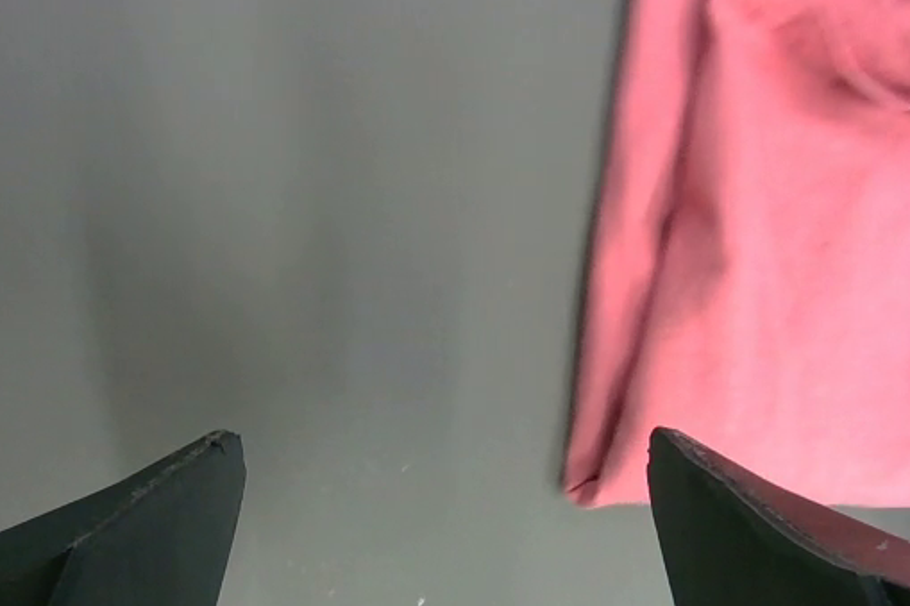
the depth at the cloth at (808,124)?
254 mm.
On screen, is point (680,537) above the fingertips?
No.
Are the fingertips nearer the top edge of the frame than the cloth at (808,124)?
No.
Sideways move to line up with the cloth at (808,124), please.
Right: 134 mm.
